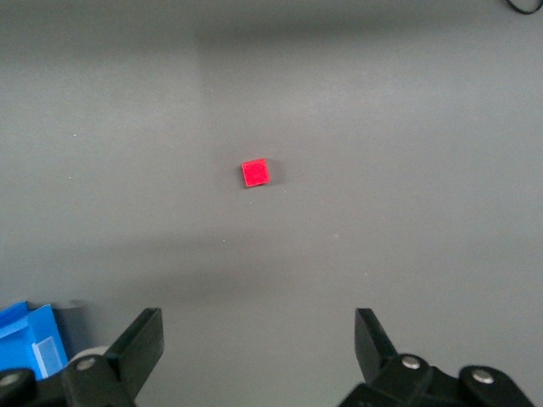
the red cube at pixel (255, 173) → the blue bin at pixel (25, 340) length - 45 cm
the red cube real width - 4 cm
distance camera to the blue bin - 52 cm
